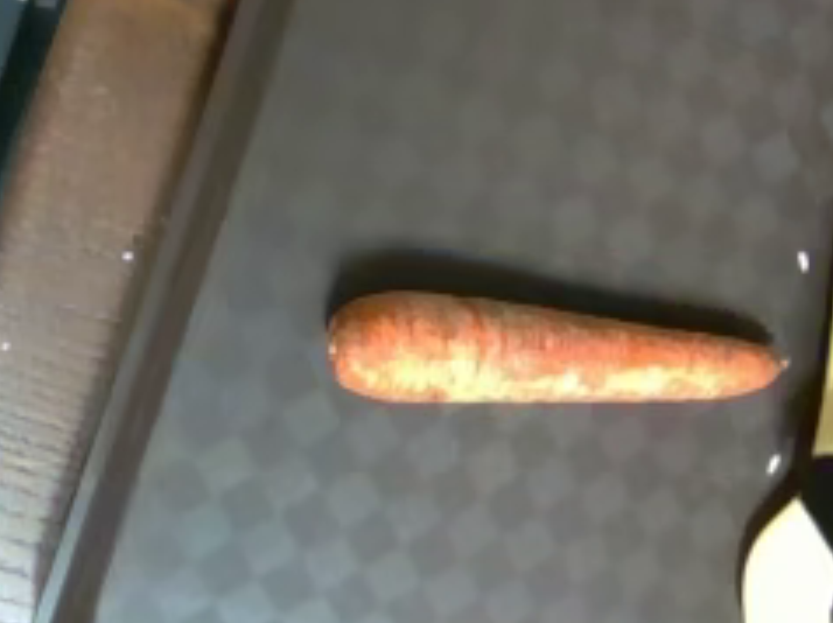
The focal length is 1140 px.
Question: Edge to edge, how wide is the carrot @ (428, 348)?
Answer: 0.9 inches

